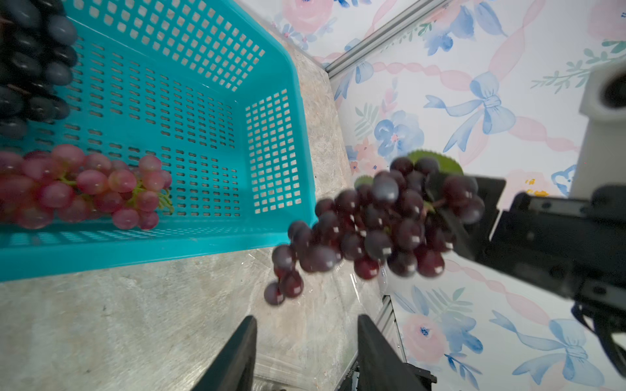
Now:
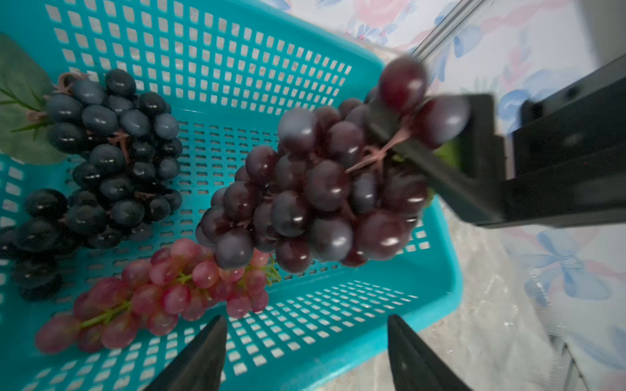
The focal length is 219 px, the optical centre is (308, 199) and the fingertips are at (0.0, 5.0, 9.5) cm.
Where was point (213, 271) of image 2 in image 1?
[102, 180]
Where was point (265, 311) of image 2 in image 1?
[154, 228]
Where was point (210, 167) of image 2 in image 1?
[108, 93]
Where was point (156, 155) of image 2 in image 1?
[43, 54]
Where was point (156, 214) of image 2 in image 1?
[38, 112]
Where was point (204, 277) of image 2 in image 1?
[91, 183]
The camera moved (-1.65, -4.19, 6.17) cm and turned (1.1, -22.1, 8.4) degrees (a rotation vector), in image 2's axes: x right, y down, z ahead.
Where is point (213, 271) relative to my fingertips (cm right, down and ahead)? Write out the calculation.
Match in image 1: (102, 180)
Lens distortion: small, but non-square pixels can throw off triangulation
Depth by eye ~ 16.2 cm
Right of the camera ~ -7.0 cm
Down from the camera ~ 5.0 cm
From the fingertips = (right, down, depth) - fingertips = (-7.0, 5.0, 16.2) - (0.0, 5.0, 9.5) = (-7.0, 0.0, 6.7) cm
Would the fingertips close on that exact spot? no
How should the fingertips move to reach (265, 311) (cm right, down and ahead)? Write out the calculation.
Match in image 1: (154, 228)
Lens distortion: small
Corrected for the turn = (154, 228) rotated by (-1.1, 22.1, -8.4) degrees = (262, 241)
Disparity in y = 241 - 311 = -70 px
Pixels from centre = 241 - 199 = 42 px
Depth = (focal length * move down - pixels from centre * move ahead) / disparity = (219 * (-4.19) - 42 * 6.17) / (-70) = (-917.61 - 259.14) / (-70) = -1176.75 / (-70) = 16.8 cm
Right of the camera ~ -3.3 cm
Down from the camera ~ 8.1 cm
From the fingertips = (right, down, depth) - fingertips = (-3.3, 8.1, 16.8) - (0.0, 5.0, 9.5) = (-3.3, 3.1, 7.3) cm
Would the fingertips close on that exact spot? no
